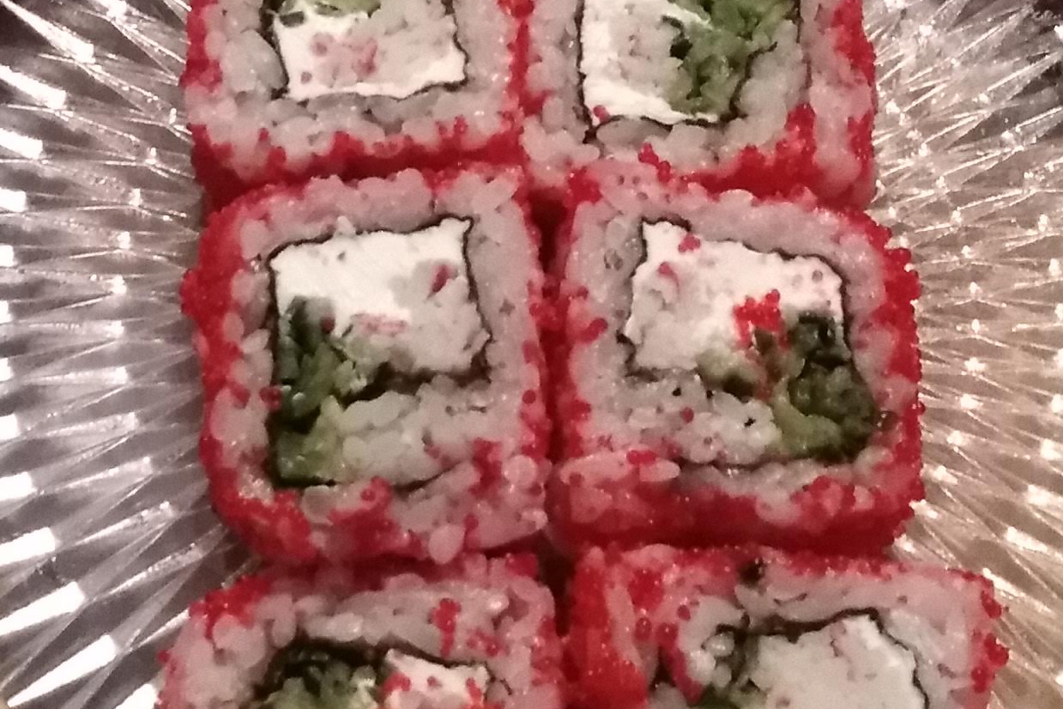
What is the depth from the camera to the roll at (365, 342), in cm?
27.4
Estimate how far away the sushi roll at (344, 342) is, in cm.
27.4
